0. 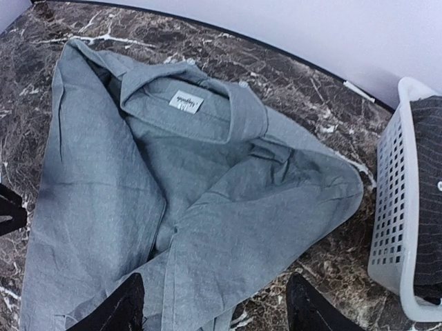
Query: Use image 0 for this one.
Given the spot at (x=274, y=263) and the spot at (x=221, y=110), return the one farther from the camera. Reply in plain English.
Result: It would be the spot at (x=221, y=110).
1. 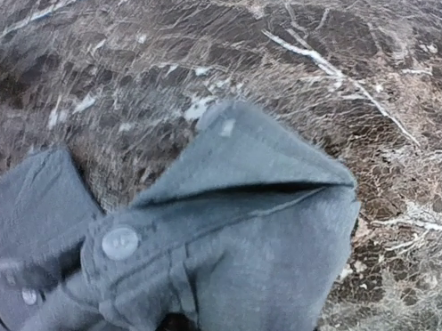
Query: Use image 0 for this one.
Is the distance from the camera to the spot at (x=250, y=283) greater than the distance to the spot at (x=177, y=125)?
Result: no
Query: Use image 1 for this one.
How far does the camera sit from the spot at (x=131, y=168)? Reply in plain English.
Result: Maybe 21.1 centimetres.
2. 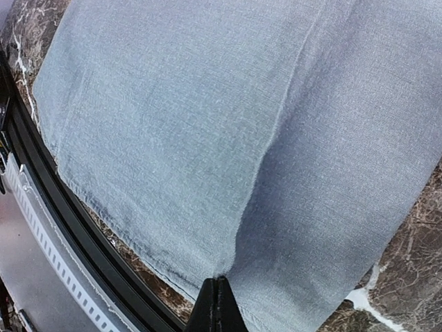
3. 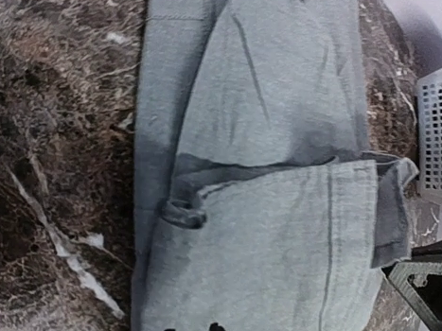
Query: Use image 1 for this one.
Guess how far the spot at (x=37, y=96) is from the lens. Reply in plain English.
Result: The depth is 22.0 centimetres.
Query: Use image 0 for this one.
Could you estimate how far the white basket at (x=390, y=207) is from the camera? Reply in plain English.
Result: The white basket at (x=390, y=207) sits about 20.4 centimetres away.
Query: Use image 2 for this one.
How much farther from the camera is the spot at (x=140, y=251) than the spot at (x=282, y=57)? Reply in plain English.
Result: 3.8 centimetres.
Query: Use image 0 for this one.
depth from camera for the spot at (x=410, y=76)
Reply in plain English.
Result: About 26.9 centimetres.
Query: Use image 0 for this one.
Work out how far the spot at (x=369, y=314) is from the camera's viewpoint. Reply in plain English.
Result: I'd estimate 20.7 centimetres.
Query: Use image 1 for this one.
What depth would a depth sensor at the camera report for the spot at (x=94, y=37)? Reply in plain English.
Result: Depth: 23.5 centimetres.
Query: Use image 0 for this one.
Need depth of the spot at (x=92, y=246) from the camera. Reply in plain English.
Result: Estimated at 20.9 centimetres.
